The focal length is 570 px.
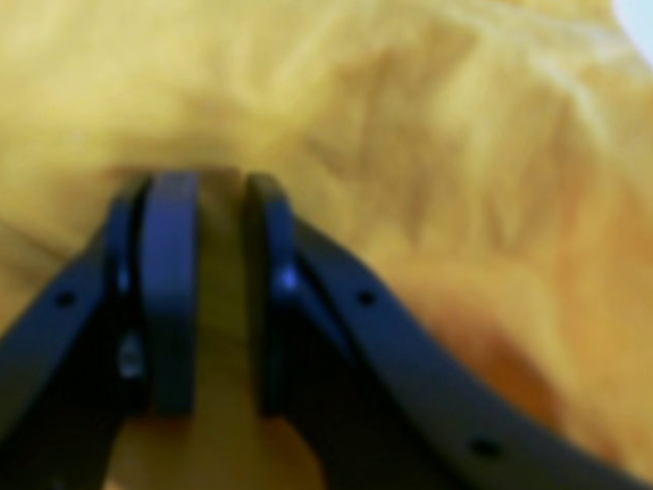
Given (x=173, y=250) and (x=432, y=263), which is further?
(x=432, y=263)

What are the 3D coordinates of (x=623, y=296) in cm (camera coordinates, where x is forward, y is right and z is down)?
(12.1, 5.5, 1.0)

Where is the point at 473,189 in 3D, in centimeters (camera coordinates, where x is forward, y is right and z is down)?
(11.7, 2.7, -1.1)

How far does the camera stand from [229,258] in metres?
0.110

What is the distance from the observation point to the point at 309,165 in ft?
0.376

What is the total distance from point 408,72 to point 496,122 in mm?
19

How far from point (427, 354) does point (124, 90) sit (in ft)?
0.255

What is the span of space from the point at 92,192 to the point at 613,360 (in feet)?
0.345

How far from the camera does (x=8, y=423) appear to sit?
5.5cm

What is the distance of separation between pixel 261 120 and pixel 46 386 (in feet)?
0.228

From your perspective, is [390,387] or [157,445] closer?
[390,387]

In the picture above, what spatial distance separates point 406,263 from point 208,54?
0.186ft

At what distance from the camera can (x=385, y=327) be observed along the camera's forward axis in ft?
0.256

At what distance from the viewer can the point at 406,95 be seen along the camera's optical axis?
11.7 centimetres

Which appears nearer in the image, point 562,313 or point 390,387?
point 390,387

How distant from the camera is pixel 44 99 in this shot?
0.106m

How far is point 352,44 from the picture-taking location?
11.7cm

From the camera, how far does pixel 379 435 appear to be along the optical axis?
70 mm

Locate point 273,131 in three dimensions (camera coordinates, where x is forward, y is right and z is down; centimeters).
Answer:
(11.5, -1.1, -2.3)

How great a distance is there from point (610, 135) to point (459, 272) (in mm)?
39

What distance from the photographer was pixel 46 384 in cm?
6.2
